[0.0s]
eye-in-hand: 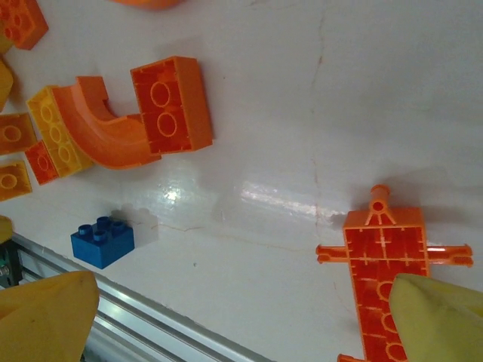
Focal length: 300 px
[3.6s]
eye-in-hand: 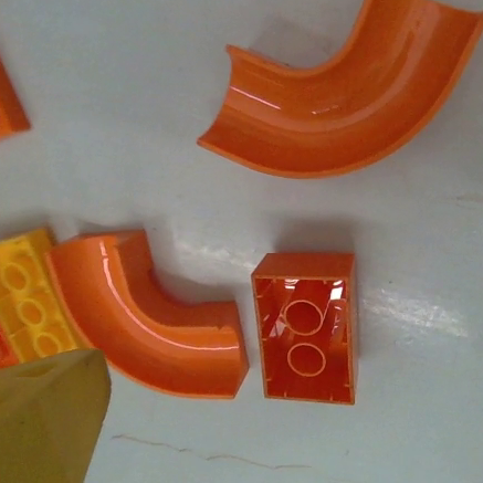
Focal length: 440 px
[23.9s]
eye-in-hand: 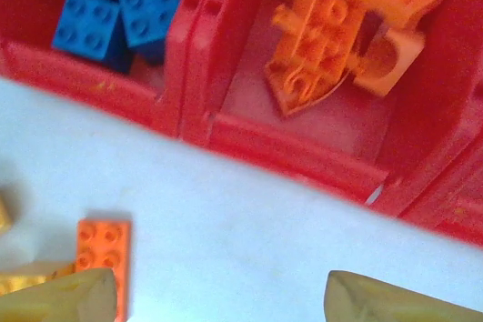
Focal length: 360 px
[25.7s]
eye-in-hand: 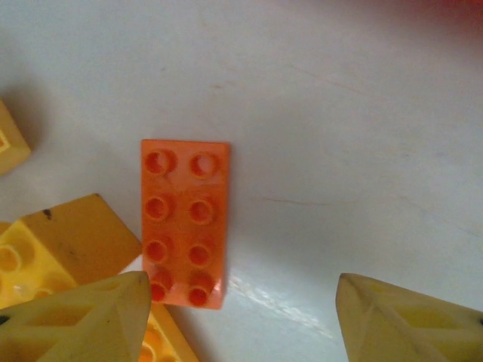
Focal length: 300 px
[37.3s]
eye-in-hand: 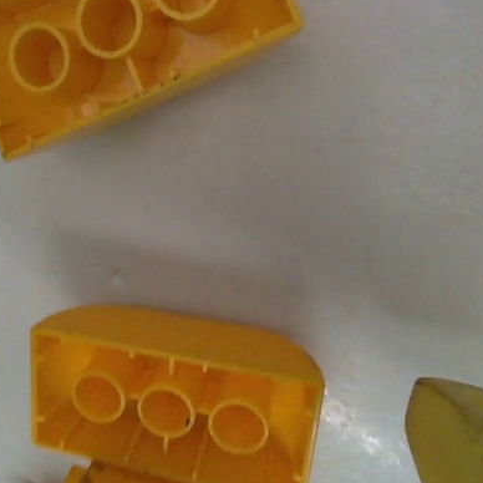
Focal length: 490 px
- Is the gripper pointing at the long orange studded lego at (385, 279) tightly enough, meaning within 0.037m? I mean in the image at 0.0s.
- No
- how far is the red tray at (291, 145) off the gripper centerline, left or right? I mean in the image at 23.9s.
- That's 0.035m right.
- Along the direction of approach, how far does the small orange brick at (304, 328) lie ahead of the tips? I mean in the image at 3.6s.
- I'd say 0.042m.
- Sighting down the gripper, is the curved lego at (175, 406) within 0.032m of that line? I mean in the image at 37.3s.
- Yes
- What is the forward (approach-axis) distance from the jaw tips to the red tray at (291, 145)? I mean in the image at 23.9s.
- That'd be 0.092m.
